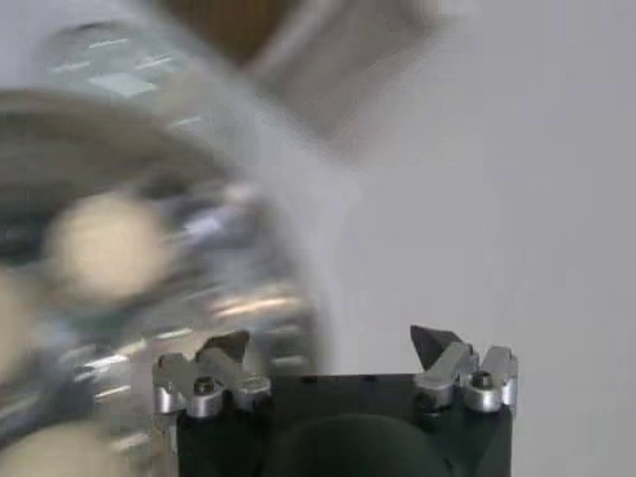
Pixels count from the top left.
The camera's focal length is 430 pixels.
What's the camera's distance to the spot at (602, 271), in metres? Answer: 0.358
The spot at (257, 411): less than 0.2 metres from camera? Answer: Yes
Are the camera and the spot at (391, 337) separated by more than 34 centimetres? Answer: Yes
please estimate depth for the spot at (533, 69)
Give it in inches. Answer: 18.3
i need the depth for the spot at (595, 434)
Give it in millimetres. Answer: 327
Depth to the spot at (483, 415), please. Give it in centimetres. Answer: 14.0
